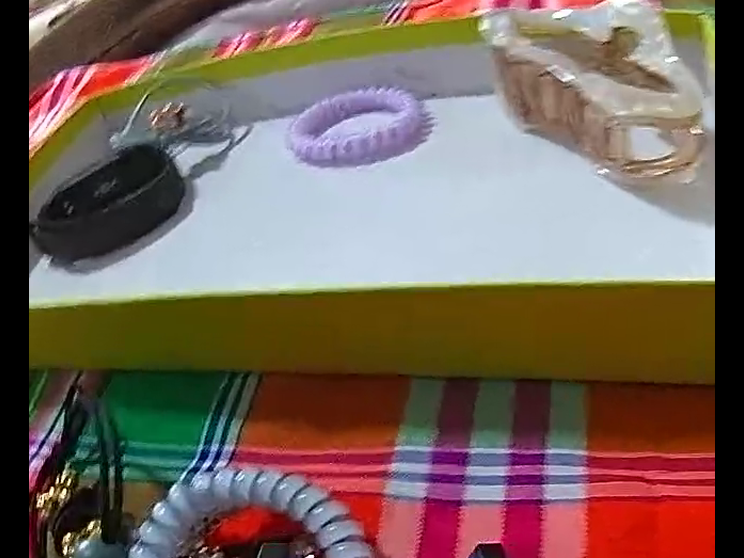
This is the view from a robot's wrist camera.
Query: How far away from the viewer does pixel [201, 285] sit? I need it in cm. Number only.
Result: 20.6
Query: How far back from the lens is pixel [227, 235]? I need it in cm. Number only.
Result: 22.3
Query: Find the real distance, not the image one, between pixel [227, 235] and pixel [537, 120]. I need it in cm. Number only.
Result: 11.3
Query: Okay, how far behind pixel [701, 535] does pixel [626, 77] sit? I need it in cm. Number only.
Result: 8.9
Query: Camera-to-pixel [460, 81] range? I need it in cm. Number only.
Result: 25.6
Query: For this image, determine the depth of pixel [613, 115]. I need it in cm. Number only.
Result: 17.1
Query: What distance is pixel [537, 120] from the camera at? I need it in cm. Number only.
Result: 21.7
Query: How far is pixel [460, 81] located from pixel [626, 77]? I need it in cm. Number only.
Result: 7.4
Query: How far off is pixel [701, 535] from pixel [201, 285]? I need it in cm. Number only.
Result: 16.0
